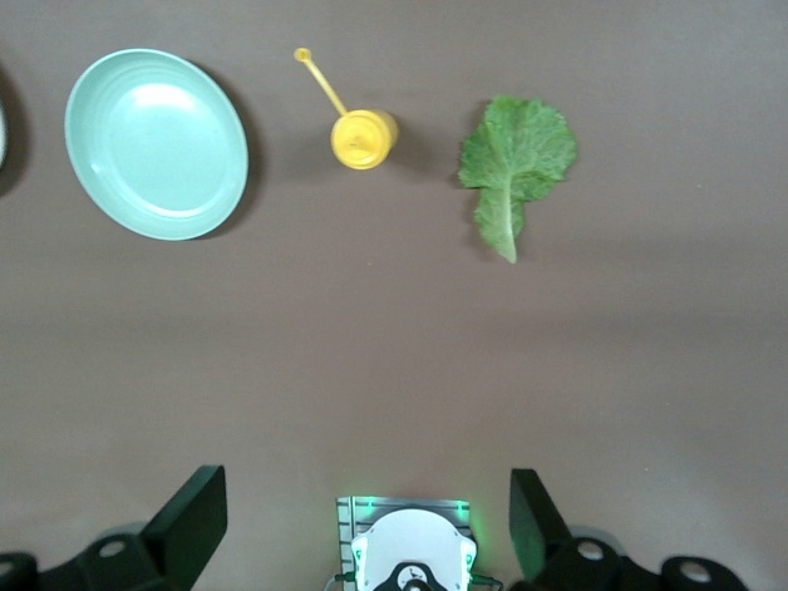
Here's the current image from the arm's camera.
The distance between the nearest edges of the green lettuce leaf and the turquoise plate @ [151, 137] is 23.3cm.
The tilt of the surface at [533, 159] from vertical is 71°.
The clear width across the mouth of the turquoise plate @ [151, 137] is 19.3cm.
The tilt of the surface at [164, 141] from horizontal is 0°.
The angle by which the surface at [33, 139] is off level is 0°.
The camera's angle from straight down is 21°.
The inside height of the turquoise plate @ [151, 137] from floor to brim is 1.7cm.
